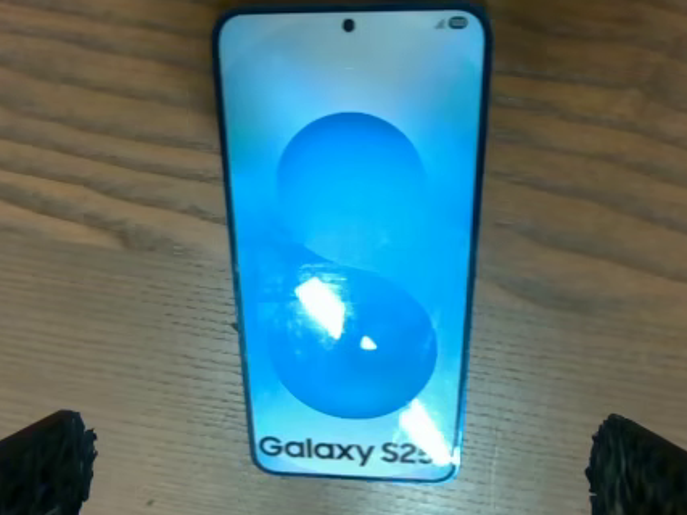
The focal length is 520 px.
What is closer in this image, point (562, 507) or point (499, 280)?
point (499, 280)

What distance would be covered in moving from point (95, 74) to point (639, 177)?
165mm

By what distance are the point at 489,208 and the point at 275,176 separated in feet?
0.216

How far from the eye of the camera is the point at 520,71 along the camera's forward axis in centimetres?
14.7

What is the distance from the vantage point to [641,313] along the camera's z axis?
0.557 feet

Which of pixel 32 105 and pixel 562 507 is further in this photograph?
pixel 562 507

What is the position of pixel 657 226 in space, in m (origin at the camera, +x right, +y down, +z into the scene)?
(0.097, -0.010, 0.159)

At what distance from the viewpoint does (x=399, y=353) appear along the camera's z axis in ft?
0.559

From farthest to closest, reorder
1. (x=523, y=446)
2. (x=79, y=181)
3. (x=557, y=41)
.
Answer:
(x=523, y=446)
(x=79, y=181)
(x=557, y=41)

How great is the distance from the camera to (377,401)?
0.178m

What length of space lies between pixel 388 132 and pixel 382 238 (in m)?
0.031

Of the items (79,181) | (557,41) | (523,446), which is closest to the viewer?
(557,41)

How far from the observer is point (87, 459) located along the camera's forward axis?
0.318ft

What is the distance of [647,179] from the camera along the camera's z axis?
6.10 inches

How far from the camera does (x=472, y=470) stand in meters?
0.197

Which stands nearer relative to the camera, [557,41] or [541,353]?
[557,41]

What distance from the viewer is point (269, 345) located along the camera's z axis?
17.3cm

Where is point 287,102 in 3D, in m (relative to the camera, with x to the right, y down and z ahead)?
(-0.016, -0.043, 0.145)

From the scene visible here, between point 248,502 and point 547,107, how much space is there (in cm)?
18.2

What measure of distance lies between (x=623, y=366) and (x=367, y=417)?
8.9 centimetres

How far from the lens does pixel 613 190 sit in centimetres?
15.7

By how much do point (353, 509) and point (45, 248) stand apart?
150 mm

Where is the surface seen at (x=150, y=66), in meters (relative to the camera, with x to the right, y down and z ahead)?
(-0.057, -0.056, 0.153)
